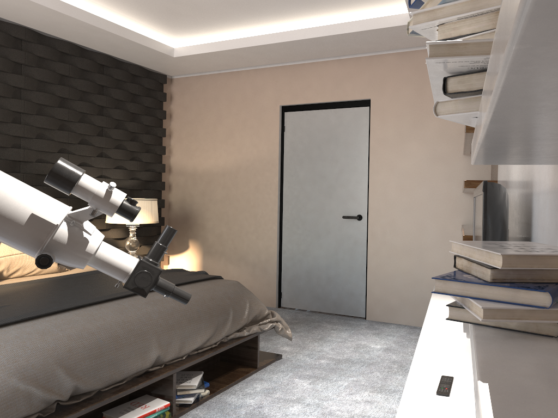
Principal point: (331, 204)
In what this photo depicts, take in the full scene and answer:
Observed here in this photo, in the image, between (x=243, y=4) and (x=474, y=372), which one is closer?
(x=474, y=372)

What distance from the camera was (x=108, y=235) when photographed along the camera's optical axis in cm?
474

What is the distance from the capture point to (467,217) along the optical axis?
4.14 metres

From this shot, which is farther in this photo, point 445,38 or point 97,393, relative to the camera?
point 97,393

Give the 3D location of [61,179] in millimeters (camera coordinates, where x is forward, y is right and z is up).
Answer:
(709, -399, 36)

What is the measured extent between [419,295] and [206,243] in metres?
2.44

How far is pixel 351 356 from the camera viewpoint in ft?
11.3

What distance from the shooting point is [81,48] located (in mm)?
4421

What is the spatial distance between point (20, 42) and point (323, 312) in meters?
3.56

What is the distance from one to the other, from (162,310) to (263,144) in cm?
280

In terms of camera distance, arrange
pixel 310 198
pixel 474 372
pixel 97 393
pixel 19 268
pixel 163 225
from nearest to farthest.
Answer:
pixel 474 372, pixel 97 393, pixel 19 268, pixel 310 198, pixel 163 225

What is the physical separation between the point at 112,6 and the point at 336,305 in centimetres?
330

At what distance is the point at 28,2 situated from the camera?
11.3 feet

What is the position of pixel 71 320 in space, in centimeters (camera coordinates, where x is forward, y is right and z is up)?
(212, -115, -51)

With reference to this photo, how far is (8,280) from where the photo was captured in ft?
9.27

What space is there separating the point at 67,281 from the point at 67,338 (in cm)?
81

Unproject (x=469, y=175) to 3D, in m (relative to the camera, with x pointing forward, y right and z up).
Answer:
(4.13, 1.19, 0.25)

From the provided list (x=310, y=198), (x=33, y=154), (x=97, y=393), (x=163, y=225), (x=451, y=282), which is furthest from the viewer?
(x=163, y=225)

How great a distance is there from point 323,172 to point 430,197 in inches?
44.0

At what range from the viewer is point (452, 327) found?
2834 millimetres

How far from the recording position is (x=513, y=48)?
26cm

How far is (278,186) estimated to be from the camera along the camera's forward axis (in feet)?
16.2

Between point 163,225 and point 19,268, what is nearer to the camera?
point 19,268
